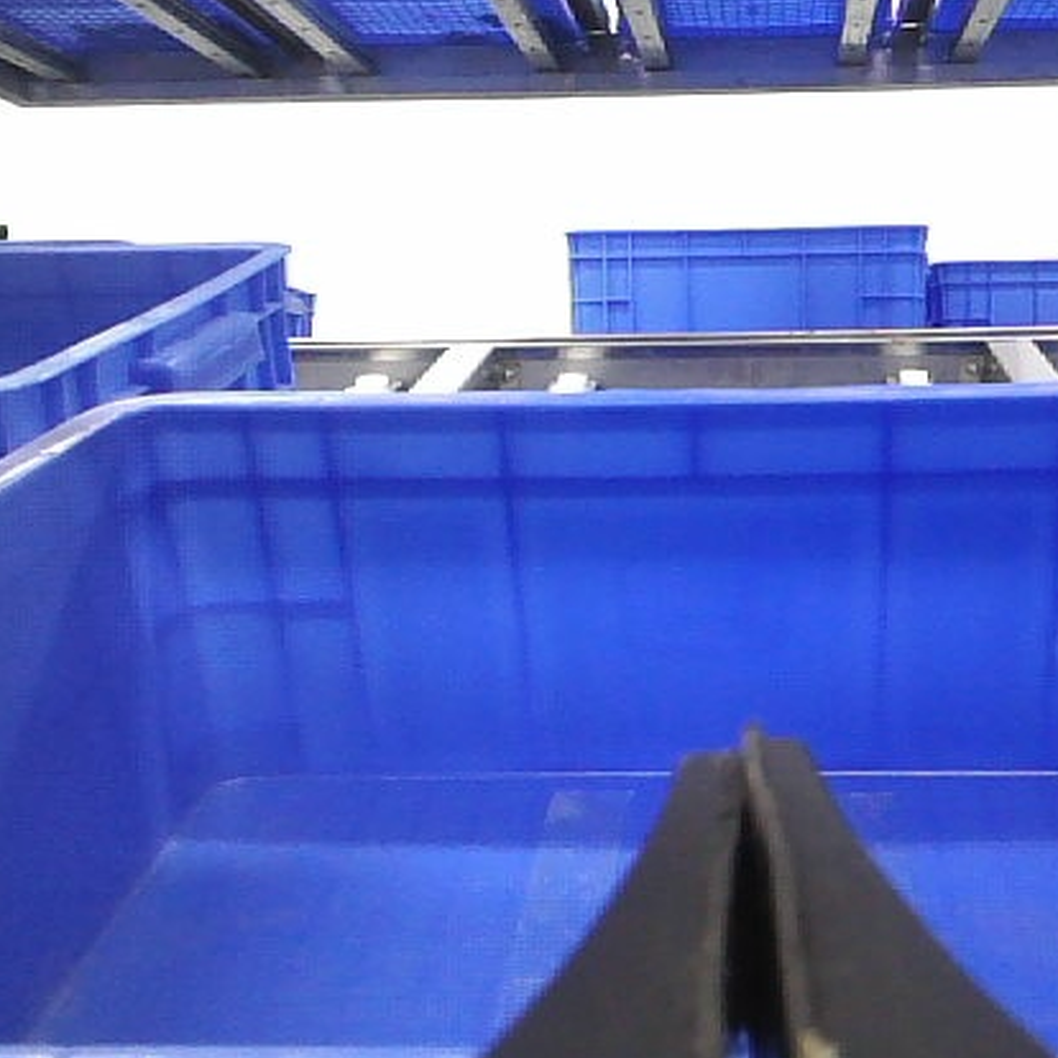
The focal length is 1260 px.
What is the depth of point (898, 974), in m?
0.076
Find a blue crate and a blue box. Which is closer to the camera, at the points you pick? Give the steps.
Blue crate: pixel (737, 277), depth ~ 152.0 cm
Blue box: pixel (44, 333), depth ~ 79.8 cm
Depths: 79.8 < 152.0
Answer: blue box
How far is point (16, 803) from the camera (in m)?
0.384
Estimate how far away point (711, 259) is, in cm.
151.7
